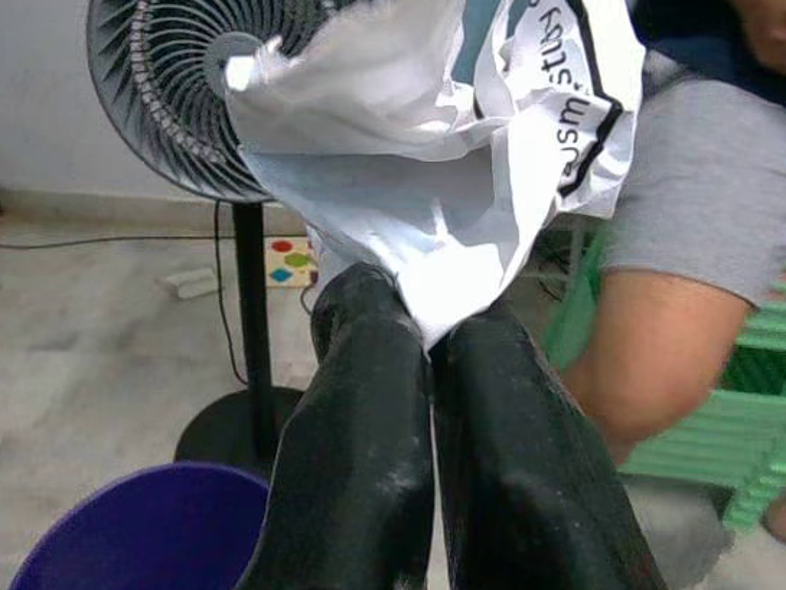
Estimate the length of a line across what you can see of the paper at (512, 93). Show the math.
Actual size ≈ 6.9 cm
Opposite edges: (305, 219), (629, 23)
Apparent size = √((629 - 305)² + (219 - 23)²) = 379 px
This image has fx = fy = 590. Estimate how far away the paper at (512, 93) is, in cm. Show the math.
Depth = focal length · actual size / apparent size = 590 · 6.9 / 379 = 10.7 cm
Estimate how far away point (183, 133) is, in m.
0.548
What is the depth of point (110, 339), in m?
1.147
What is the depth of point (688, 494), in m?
0.977
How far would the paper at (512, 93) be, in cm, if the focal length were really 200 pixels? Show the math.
Depth = focal length · actual size / apparent size = 200 · 6.9 / 379 = 3.6 cm
